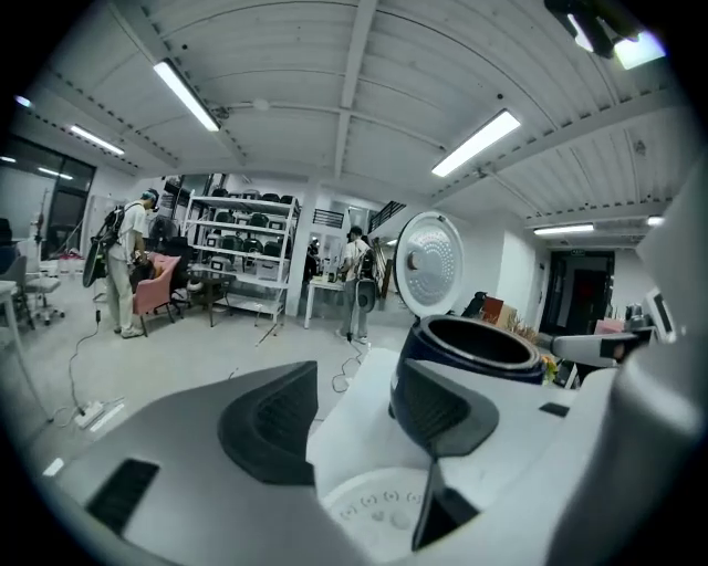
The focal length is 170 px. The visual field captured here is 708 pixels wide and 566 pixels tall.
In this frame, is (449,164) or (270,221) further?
(270,221)

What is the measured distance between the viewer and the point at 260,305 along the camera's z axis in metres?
2.50

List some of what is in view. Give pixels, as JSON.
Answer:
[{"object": "tray", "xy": [382, 504]}]

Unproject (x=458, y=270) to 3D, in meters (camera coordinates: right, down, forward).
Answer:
(0.287, -0.028, 0.438)

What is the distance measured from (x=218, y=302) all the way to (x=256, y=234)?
1.30 metres

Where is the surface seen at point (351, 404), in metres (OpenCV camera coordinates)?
(-0.016, 0.280, 0.324)

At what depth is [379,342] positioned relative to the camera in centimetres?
240.9

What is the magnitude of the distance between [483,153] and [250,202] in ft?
11.06

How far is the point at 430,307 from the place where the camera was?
1.298 ft

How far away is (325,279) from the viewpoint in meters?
2.60

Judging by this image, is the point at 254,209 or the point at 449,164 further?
the point at 254,209

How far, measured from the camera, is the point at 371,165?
8.162 feet

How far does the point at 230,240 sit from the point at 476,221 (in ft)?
15.85

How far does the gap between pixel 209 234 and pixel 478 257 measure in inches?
202.61

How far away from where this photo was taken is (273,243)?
2.36 m

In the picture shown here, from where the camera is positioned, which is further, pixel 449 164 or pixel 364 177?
pixel 364 177

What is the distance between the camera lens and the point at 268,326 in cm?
217.0

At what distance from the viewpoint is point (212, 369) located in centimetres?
104.3
